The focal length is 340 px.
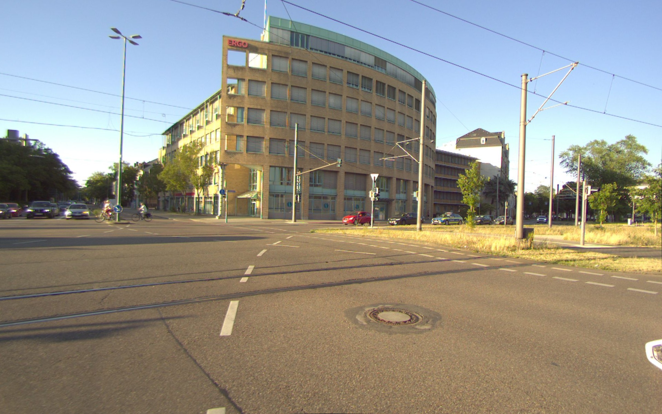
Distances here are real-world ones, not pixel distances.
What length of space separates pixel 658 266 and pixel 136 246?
15.6 meters

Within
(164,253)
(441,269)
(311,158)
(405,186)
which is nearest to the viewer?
(441,269)

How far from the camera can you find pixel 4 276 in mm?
6223

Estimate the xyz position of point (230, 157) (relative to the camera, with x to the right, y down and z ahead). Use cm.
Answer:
(-1322, -639, 4342)

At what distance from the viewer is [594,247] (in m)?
15.2

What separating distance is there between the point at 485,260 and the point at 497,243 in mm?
4513

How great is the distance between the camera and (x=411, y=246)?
12.9m

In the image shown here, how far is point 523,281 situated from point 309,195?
137 feet

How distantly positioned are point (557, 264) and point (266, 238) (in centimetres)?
1060

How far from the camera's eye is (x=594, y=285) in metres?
7.04

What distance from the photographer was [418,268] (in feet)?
27.6

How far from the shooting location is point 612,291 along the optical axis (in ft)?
21.4

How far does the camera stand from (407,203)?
59652mm

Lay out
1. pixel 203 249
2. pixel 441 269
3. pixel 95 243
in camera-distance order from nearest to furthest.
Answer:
1. pixel 441 269
2. pixel 203 249
3. pixel 95 243

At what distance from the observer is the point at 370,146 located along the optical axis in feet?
171

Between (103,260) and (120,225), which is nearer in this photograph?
(103,260)

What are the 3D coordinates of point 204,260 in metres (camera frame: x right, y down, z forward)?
(-3.21, 1.22, 8.46)

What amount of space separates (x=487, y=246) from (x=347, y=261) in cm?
746

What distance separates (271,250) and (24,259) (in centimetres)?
588

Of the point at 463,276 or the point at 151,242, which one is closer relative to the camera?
the point at 463,276

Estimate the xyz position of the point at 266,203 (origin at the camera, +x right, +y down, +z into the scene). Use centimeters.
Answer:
(-885, -81, 4503)

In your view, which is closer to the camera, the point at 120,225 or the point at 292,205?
the point at 120,225

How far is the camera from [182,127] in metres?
75.0
